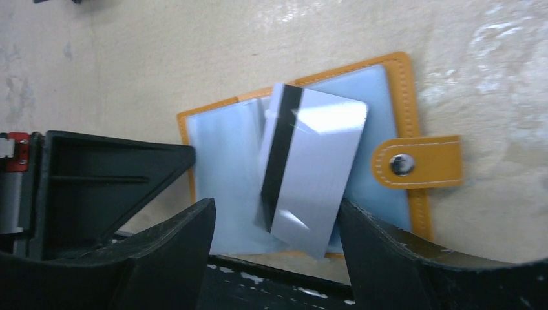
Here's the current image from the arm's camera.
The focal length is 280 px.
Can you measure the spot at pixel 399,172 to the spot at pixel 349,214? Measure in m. 0.028m
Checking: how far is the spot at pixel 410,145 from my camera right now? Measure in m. 0.115m
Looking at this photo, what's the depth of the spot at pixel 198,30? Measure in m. 0.192m
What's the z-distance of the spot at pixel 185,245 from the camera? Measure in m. 0.099m
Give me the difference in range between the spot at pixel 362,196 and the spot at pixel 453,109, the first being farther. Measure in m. 0.020m
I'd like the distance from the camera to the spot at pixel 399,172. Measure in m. 0.117m
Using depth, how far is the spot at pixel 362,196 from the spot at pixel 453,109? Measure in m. 0.058m
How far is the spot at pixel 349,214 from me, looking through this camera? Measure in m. 0.123m
